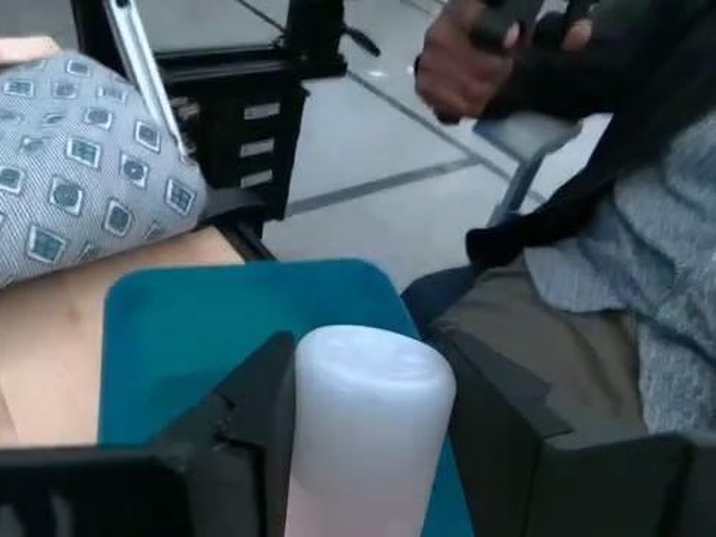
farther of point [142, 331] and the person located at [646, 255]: The person located at [646, 255]
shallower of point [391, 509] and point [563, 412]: Point [563, 412]
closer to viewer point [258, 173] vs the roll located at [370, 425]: The roll located at [370, 425]
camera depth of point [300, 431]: 92 millimetres
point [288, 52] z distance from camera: 556 millimetres
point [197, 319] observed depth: 224 millimetres
